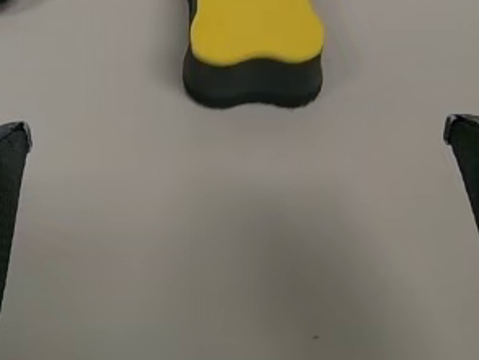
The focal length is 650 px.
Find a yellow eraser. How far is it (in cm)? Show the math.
Pixel: (254, 26)
Edges: (190, 14), (315, 12)
Span in the image = √((315 - 190)² + (14 - 12)²) = 125 px
True span ≈ 3.6 cm
Depth = focal length × true span / span in the image = 650 × 3.6 / 125 = 18.7 cm
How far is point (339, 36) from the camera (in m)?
0.207
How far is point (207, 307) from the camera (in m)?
0.145
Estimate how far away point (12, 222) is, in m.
0.096
